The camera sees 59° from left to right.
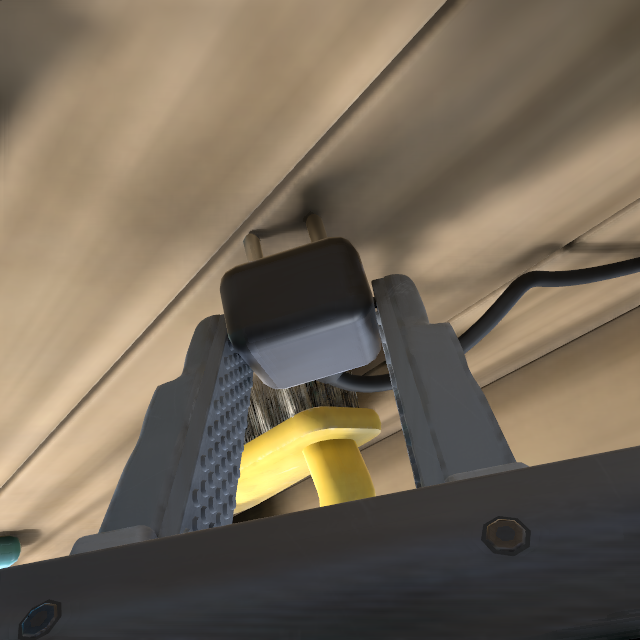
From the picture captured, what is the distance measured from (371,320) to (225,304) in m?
0.04

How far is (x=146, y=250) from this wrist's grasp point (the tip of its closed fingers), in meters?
0.05

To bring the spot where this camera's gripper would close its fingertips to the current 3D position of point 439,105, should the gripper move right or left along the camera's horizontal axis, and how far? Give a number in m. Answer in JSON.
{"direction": "right", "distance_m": 0.032}

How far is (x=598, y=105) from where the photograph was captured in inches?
5.94

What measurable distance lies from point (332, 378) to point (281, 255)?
53mm

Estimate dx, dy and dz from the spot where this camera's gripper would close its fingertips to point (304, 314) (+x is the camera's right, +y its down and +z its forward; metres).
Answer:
(-0.001, -0.003, -0.024)

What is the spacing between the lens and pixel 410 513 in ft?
0.20

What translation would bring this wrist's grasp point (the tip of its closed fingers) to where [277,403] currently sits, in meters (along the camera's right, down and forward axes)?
(-0.017, 0.037, 0.107)

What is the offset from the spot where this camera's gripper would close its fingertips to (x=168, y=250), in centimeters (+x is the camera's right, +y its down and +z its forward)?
(-4.1, -2.2, 0.8)

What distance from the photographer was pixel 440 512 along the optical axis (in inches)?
2.39

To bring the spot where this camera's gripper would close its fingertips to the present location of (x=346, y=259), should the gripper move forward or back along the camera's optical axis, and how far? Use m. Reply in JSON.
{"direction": "back", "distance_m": 0.020}

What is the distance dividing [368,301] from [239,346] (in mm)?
32

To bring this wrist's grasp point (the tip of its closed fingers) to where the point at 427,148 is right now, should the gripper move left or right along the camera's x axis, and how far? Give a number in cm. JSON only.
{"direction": "right", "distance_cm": 3.1}

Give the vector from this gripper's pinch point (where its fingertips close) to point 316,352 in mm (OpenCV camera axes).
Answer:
(2, 6, -12)

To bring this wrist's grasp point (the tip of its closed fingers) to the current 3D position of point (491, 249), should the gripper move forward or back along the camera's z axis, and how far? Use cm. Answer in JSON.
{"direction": "forward", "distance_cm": 5.3}

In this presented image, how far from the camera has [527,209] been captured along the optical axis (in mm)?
188

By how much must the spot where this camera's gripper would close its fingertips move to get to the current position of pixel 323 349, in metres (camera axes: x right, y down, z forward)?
(0.004, 0.005, -0.012)

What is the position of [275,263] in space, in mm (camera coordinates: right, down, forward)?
(-11, -14, 135)

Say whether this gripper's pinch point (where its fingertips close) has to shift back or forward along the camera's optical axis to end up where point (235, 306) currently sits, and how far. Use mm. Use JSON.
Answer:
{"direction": "back", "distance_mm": 20}

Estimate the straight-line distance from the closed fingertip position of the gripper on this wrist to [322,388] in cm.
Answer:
10.5
